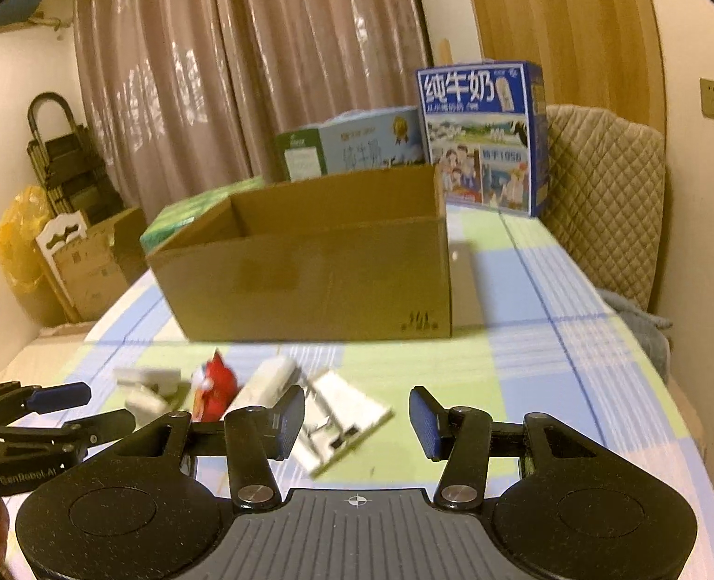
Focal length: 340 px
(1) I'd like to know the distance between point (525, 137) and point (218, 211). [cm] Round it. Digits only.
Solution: 50
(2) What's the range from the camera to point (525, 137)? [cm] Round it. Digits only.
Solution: 48
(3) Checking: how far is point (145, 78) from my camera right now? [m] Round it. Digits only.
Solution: 1.28
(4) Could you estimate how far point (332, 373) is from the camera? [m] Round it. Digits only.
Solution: 0.32
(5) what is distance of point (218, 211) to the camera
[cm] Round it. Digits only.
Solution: 49
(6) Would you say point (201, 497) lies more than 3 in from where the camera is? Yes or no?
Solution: No
